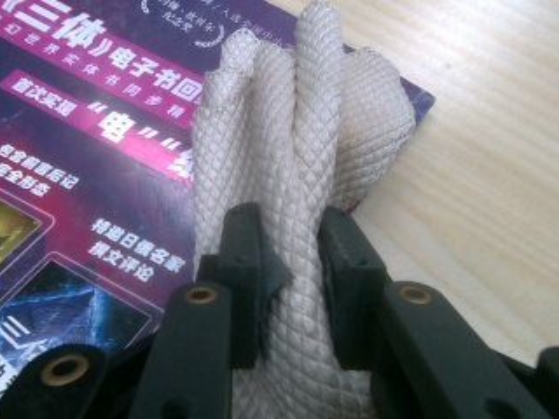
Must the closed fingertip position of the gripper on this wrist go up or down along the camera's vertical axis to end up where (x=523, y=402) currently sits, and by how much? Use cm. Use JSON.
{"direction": "down", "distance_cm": 1.7}

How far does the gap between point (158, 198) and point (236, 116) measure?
0.138ft

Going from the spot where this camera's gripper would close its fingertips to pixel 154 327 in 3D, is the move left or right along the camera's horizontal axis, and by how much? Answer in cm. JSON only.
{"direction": "left", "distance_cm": 3.5}

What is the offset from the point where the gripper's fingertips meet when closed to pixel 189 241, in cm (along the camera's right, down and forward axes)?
(-2.8, 0.4, 0.4)

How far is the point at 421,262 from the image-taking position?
0.418 ft

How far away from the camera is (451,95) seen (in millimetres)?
157

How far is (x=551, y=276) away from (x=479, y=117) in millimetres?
63

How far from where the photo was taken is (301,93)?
0.299 feet

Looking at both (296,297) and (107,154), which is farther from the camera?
(107,154)

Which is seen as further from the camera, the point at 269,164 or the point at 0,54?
the point at 0,54

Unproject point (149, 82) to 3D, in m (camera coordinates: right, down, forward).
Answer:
(-0.049, -0.047, 0.138)

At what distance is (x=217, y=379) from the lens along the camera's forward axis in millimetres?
49

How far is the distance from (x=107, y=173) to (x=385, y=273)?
95 millimetres

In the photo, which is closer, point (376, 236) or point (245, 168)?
point (245, 168)

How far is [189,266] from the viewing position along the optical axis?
114mm

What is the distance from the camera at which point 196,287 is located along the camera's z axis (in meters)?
0.068

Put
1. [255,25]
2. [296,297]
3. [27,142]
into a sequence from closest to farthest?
[296,297], [27,142], [255,25]

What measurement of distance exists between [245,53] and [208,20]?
56 mm

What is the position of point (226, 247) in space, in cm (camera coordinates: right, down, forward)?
(-1.1, 0.7, 7.5)

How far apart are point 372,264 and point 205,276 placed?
0.033 m

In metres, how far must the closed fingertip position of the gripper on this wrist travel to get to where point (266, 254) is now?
0.033

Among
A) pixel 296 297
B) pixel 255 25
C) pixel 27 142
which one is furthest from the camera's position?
pixel 255 25

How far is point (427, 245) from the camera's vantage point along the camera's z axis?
0.427 feet

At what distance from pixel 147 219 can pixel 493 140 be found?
0.130m

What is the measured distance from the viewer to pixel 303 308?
0.248ft

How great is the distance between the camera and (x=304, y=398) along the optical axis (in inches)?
2.83

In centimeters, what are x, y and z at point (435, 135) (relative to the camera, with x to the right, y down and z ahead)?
(5.9, -2.8, 14.9)
